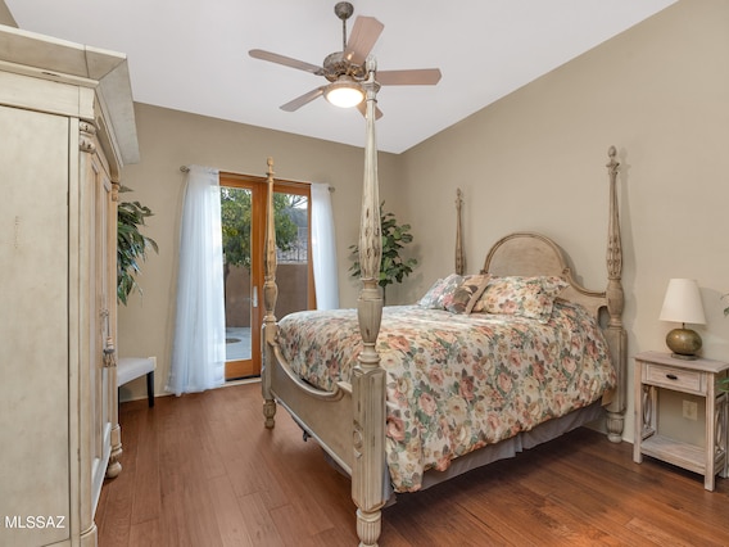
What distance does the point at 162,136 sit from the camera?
3656mm

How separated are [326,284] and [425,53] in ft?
8.45

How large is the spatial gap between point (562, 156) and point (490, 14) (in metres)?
1.26

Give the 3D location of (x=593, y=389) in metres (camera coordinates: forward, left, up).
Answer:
(2.36, -1.46, -0.74)

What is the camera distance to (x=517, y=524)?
1731 mm

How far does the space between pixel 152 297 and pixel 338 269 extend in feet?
6.65

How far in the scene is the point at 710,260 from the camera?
222 centimetres

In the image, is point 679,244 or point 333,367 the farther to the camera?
point 679,244

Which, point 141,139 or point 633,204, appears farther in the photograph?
point 141,139

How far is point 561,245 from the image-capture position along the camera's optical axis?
304cm

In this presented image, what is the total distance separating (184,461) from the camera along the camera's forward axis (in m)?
2.34

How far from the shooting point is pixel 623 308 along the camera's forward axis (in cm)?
260

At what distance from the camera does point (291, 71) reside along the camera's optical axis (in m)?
2.99

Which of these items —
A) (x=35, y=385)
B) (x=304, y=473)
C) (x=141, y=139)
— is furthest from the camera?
(x=141, y=139)

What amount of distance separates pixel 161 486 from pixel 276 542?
2.83 ft

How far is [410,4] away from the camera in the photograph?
7.40 feet

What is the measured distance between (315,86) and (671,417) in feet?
12.0

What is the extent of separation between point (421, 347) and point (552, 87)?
267 cm

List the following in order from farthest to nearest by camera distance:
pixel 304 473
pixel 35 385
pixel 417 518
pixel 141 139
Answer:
pixel 141 139
pixel 304 473
pixel 417 518
pixel 35 385

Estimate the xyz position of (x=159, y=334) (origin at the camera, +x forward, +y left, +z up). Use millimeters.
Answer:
(3640, 2018, -601)

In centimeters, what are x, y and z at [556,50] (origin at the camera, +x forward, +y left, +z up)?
(280, -145, 169)

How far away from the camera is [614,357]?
2.56 m

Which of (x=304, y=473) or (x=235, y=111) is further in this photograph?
(x=235, y=111)
